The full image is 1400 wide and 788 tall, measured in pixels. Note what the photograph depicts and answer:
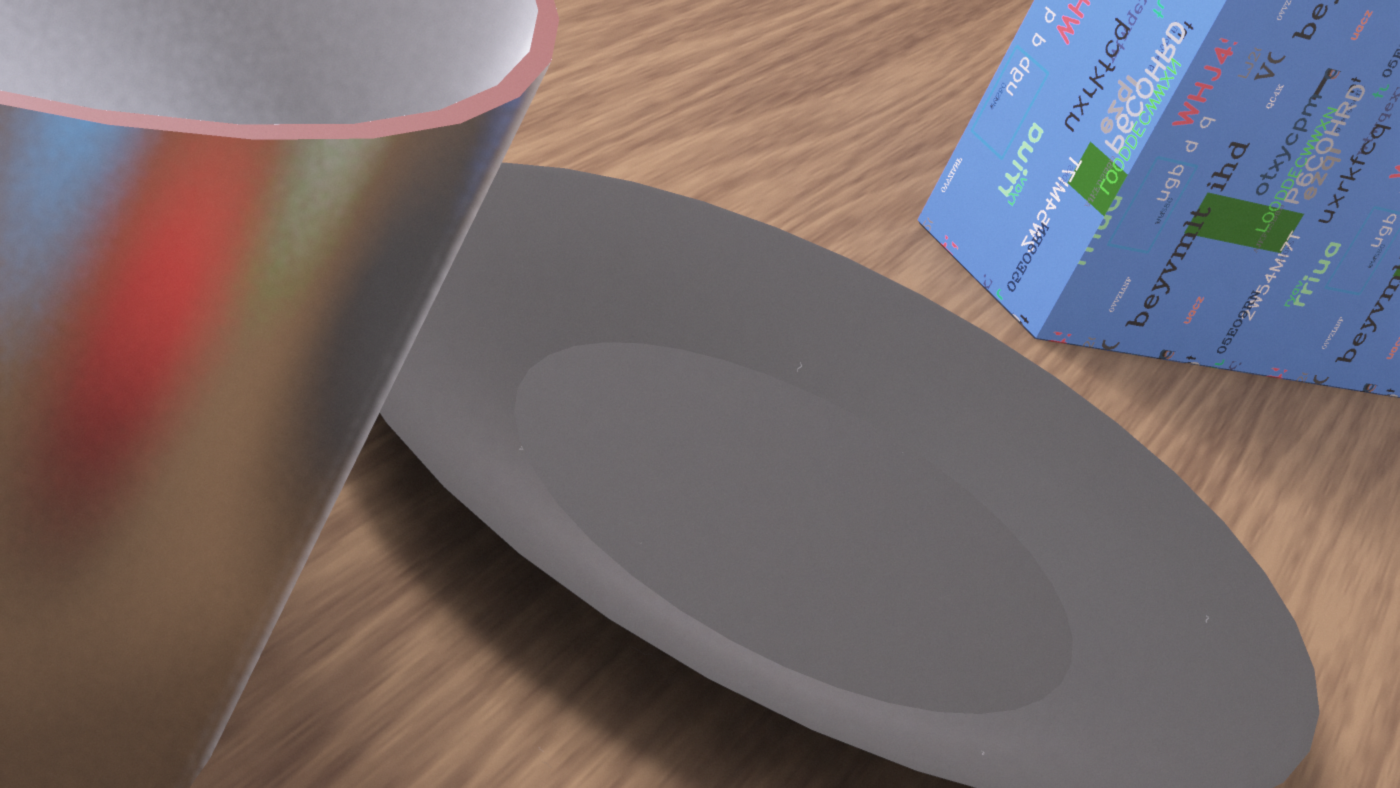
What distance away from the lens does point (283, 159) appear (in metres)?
0.280

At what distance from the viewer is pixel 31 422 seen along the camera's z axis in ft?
0.921

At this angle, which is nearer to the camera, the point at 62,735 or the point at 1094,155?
the point at 62,735

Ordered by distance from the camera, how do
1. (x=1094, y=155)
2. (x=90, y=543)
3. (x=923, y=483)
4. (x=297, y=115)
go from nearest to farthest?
1. (x=90, y=543)
2. (x=297, y=115)
3. (x=923, y=483)
4. (x=1094, y=155)

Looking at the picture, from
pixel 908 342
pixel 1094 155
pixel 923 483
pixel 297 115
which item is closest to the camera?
pixel 297 115

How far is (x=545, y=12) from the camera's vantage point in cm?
35.1

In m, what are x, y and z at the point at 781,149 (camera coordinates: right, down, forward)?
(0.022, -0.066, 0.722)

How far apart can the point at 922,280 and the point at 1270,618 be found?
0.553 feet

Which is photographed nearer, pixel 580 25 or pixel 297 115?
pixel 297 115

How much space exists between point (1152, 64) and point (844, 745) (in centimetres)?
25.6

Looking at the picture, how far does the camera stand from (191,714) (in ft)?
1.131

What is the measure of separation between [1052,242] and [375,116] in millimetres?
313

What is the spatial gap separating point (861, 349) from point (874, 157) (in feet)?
0.557

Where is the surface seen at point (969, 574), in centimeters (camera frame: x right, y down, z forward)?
(5.3, 3.6, 53.4)

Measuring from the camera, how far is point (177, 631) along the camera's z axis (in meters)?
0.324

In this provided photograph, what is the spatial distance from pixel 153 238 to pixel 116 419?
24mm

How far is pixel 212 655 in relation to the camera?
337 mm

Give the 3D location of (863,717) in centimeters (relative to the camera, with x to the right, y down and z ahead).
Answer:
(2.7, 5.4, 44.8)

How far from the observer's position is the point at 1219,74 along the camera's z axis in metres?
0.655

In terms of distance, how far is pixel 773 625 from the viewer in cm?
47.9

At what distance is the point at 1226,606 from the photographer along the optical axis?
54.5 centimetres

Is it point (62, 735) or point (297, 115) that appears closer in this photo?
point (62, 735)

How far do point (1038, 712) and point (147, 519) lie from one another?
0.759 ft
